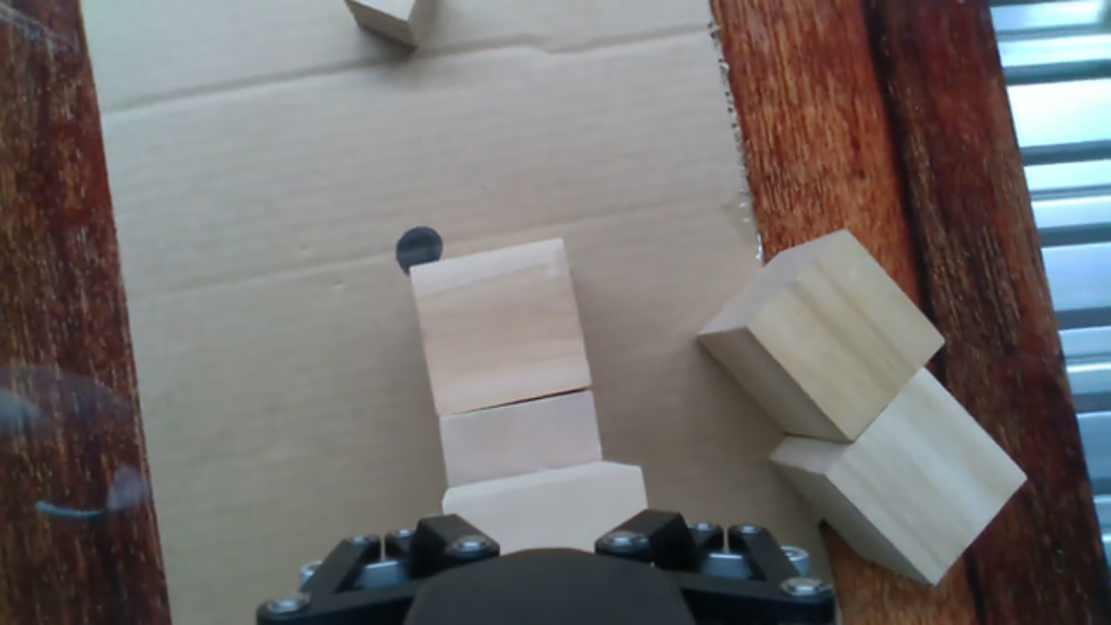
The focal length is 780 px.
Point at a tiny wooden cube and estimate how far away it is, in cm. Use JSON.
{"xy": [823, 339], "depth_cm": 30.4}
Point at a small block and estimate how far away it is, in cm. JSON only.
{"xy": [912, 486], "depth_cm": 30.3}
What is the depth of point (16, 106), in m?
0.365
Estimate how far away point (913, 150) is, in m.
0.377
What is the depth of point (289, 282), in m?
0.358
